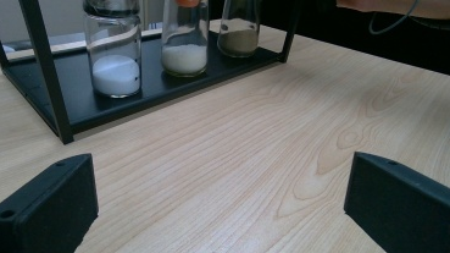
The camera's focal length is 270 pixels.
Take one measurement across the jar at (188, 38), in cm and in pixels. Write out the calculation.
True size ≈ 6.1 cm
Edges: (162, 38), (207, 38)
Size in the image = 207 - 162 = 45 px
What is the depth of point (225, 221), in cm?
19.0
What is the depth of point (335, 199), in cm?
21.8
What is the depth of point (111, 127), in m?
0.277
